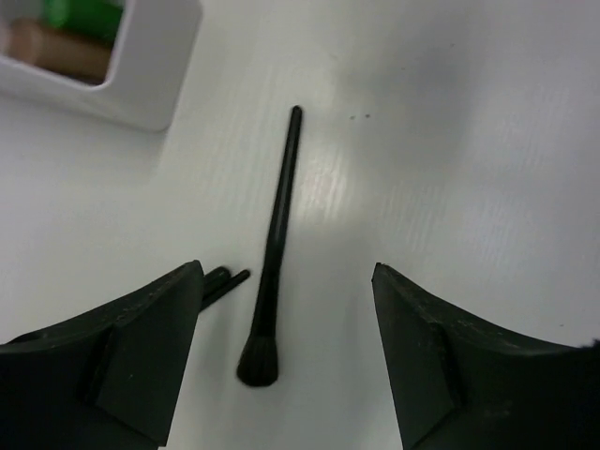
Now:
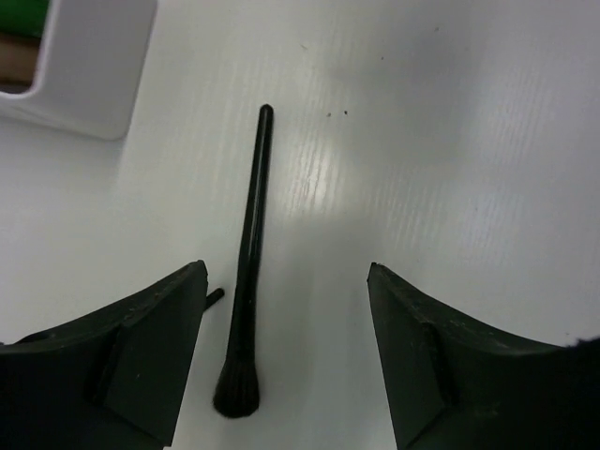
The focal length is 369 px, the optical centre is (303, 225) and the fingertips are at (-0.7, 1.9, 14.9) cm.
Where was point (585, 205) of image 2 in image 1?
[584, 210]
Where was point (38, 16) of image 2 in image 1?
[111, 19]
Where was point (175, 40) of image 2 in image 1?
[217, 43]
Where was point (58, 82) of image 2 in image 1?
[125, 77]
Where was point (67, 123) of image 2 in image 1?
[124, 113]
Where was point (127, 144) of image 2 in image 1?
[169, 137]
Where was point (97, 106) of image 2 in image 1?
[150, 99]
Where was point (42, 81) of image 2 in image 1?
[114, 75]
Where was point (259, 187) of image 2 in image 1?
[287, 181]
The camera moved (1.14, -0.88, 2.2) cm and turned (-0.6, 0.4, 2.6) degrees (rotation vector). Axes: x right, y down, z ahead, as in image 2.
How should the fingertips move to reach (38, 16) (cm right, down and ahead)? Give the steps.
Same point in image 1: (111, 19)
Lens distortion: small
With the camera's turn undone = (111, 19) rotated by (0.6, -0.4, -2.6) degrees = (97, 22)
Parallax in x = 97 - 38 = 59 px
Pixels from centre = 97 - 303 = -206 px
Depth = (focal length * move right - pixels from centre * move ahead) / parallax = (369 * 1.14 - (-206) * 2.2) / 59 = (420.66 - (-453.2)) / 59 = 873.86 / 59 = 14.8 cm
Right of the camera = (x - centre x) * depth / focal length = (38 - 303) * 14.8 / 369 = -10.6 cm
Down from the camera = (y - centre y) * depth / focal length = (16 - 225) * 14.8 / 369 = -8.4 cm
Offset = (right, down, depth) - fingertips = (-10.6, -8.4, 14.8) - (-0.7, 1.9, 14.9) = (-9.9, -10.3, -0.1) cm
Between the fingers? no
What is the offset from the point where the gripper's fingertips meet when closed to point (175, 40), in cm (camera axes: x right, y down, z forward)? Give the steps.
Same point in image 1: (217, 43)
Lens distortion: small
With the camera's turn undone = (217, 43) rotated by (0.6, -0.4, -2.6) degrees = (206, 42)
Parallax in x = 206 - 175 = 31 px
Pixels from centre = 206 - 303 = -97 px
Depth = (focal length * move right - pixels from centre * move ahead) / parallax = (369 * 1.14 - (-97) * 2.2) / 31 = (420.66 - (-213.4)) / 31 = 634.06 / 31 = 20.5 cm
Right of the camera ≈ -7.2 cm
Down from the camera ≈ -10.4 cm
Offset = (right, down, depth) - fingertips = (-7.2, -10.4, 20.5) - (-0.7, 1.9, 14.9) = (-6.5, -12.3, 5.6) cm
Between the fingers? no
